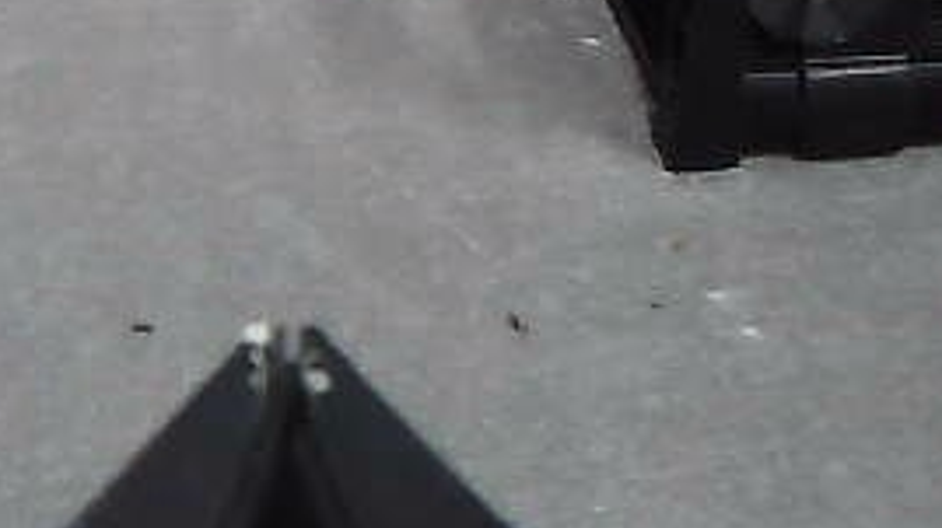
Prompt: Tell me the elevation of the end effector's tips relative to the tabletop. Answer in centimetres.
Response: 11.7 centimetres.

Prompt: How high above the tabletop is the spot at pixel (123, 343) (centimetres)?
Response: 0.0 centimetres.

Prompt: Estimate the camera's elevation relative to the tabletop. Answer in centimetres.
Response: 21.2 centimetres.

